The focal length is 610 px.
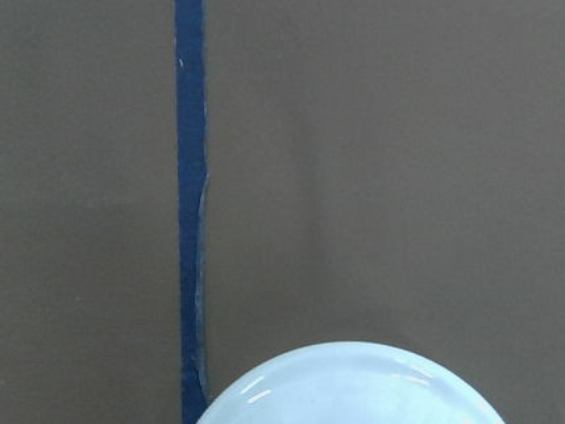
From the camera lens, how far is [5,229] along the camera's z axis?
0.203 meters

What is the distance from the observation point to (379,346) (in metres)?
0.191

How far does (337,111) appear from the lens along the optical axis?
0.195m

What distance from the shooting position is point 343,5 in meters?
0.196

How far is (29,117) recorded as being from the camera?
0.204 m

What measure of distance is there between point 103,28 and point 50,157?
4.5 centimetres

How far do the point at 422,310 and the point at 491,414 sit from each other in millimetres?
39

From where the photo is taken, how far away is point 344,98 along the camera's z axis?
195mm

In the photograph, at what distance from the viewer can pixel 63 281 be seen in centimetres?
20.0

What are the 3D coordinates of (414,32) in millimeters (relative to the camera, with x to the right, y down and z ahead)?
(42, -57, 194)

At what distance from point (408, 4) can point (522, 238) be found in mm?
83

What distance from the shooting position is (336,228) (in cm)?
19.3

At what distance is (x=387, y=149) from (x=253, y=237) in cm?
5.1

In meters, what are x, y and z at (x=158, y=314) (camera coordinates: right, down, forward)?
(-0.039, 0.033, 0.198)

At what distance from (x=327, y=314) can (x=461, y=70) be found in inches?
3.47

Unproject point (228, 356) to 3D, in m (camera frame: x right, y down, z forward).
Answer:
(-0.017, 0.046, 0.195)

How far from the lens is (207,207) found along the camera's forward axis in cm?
19.7

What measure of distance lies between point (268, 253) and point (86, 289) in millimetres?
60
